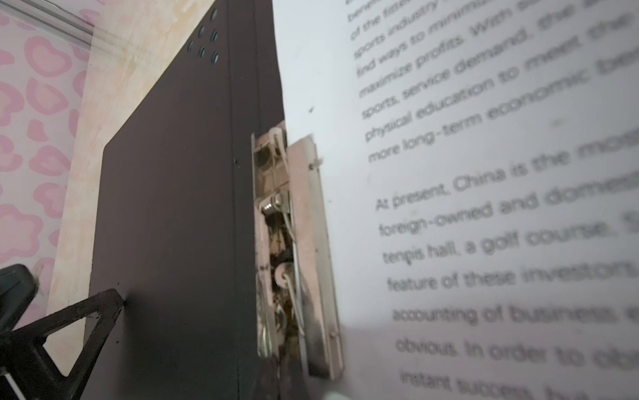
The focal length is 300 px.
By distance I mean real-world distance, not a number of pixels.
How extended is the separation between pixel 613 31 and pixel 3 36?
765 millimetres

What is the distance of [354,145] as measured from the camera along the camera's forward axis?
0.094 metres

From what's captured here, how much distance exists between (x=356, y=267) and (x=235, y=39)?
0.421ft

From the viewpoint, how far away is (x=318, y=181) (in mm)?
100

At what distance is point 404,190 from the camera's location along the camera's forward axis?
0.269 ft

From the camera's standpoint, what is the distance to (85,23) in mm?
540

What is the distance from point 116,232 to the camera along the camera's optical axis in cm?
22.9

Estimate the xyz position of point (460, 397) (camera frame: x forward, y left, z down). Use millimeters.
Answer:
(66, -28, 37)

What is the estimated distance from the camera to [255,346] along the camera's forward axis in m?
0.108

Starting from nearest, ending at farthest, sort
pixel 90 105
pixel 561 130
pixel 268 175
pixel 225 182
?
pixel 561 130 < pixel 268 175 < pixel 225 182 < pixel 90 105

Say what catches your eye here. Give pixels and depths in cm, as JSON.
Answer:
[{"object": "clip", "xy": [288, 235], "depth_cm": 10.2}]

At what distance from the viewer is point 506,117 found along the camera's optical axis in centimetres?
7.2

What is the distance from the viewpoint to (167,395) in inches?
5.59

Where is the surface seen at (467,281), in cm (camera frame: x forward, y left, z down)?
(7.0, -3.1, 1.6)

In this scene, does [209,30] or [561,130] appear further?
[209,30]

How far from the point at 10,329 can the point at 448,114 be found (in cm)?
17.7

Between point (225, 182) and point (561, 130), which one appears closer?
point (561, 130)

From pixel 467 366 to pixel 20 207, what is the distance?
662mm
